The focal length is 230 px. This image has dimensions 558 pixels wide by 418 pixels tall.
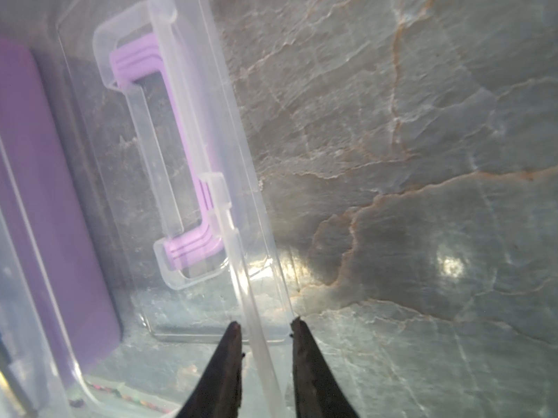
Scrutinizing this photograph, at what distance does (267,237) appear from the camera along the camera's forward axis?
13.2 centimetres

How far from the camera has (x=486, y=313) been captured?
106mm

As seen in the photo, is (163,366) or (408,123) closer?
(408,123)

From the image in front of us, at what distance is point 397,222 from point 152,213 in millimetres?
141

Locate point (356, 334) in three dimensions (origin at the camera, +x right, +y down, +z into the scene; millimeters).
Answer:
(40, 61, 126)

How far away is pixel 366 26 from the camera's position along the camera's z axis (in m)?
0.100

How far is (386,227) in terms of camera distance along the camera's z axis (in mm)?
112

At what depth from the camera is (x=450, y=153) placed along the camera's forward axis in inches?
3.92

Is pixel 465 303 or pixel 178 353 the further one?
pixel 178 353

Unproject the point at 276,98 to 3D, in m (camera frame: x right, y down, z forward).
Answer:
(-0.002, -0.051, 0.117)

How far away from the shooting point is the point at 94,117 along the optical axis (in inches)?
5.77

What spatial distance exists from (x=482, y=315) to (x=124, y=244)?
205 mm

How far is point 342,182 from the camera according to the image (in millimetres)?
115

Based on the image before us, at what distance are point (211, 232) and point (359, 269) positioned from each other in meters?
0.083

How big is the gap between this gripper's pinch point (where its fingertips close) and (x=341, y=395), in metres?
0.039

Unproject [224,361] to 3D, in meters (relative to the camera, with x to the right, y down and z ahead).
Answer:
(-0.017, 0.044, 0.072)

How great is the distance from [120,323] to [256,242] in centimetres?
14.5

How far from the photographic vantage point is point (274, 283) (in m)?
0.136

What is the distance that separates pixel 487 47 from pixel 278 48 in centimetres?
8.2

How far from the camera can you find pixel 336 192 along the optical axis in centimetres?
11.6

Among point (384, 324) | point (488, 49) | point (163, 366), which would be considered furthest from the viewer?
point (163, 366)

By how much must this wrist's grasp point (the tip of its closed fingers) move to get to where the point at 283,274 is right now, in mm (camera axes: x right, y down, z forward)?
(8, -15, 37)

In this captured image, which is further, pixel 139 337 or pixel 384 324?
pixel 139 337

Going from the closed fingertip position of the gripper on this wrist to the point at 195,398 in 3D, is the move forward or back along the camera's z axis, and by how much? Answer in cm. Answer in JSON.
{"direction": "back", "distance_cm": 3.6}

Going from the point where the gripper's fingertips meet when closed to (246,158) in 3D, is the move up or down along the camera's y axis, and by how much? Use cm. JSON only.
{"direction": "up", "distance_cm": 7.5}

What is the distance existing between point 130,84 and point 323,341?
0.582 ft

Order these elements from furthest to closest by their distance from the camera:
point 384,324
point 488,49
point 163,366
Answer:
point 163,366 > point 384,324 > point 488,49
